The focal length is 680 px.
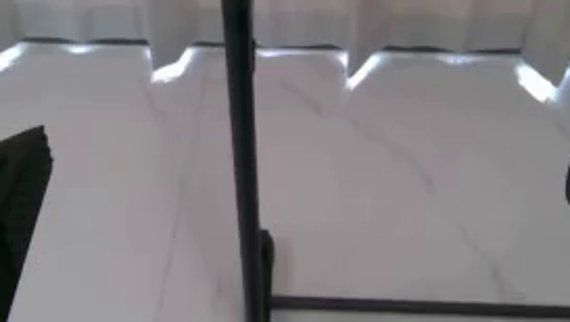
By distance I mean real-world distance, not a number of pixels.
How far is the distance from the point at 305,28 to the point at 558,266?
723mm

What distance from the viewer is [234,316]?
102.2cm

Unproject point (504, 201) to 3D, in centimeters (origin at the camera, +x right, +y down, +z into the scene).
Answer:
(38.8, 7.2, 120.9)

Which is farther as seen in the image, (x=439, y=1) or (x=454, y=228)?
(x=439, y=1)

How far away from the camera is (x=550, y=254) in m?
1.12

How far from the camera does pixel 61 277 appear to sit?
106.9 cm

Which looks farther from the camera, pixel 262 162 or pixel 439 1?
pixel 439 1

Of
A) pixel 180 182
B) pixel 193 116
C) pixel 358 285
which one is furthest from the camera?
pixel 193 116

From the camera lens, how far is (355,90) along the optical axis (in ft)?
4.72

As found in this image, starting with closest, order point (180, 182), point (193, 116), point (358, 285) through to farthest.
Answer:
point (358, 285), point (180, 182), point (193, 116)

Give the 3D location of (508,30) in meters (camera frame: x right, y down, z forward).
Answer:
(0.483, -0.282, 1.478)

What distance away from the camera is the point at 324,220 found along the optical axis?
1172 millimetres

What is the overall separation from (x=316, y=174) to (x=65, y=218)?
0.46m

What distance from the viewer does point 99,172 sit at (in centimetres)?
124.5

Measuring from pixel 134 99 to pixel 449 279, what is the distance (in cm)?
73.3

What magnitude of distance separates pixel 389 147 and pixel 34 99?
74.0 cm

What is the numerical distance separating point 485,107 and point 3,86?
3.340 ft

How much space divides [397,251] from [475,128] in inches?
14.69

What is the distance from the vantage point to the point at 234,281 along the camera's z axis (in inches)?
42.00

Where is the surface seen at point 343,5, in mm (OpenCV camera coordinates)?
(121, -318, 1392)

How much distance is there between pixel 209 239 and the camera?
1135 mm

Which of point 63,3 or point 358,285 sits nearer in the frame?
point 358,285

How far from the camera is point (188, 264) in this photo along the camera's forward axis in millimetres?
1093
